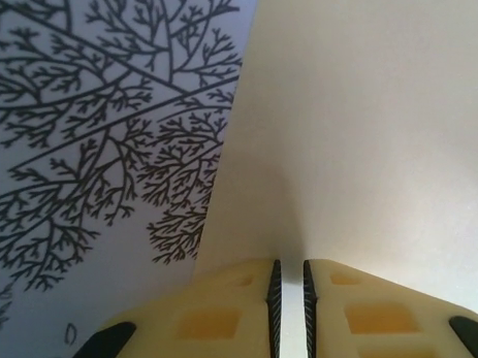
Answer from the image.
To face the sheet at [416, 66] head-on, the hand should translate 2.9 cm to the right and 4.4 cm up.
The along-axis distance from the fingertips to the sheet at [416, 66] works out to 2.2 cm.
